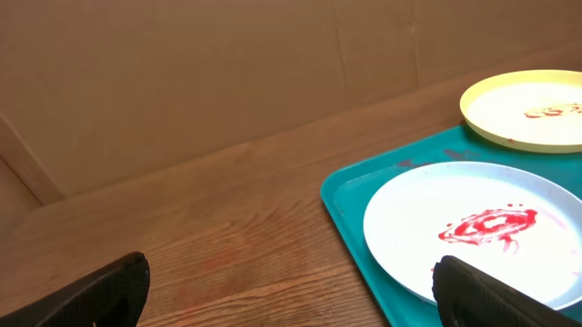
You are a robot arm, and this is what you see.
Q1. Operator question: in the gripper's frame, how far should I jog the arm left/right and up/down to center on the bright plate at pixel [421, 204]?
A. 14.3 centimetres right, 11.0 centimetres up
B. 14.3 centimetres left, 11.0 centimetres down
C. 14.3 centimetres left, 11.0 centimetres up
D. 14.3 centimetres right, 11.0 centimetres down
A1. D.

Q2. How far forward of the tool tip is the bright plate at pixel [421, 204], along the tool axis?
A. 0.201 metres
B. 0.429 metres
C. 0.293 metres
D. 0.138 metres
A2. A.

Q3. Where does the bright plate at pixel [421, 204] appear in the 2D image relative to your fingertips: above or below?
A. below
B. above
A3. B.

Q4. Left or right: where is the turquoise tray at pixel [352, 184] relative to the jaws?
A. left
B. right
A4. B.

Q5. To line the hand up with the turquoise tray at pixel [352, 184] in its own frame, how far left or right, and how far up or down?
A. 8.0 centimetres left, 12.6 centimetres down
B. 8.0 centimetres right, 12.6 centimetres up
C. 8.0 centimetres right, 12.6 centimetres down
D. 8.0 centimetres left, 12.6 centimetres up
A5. C.

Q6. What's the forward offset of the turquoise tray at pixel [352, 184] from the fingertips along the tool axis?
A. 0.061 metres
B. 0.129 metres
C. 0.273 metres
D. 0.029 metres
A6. C.

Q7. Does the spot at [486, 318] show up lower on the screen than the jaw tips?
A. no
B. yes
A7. B.

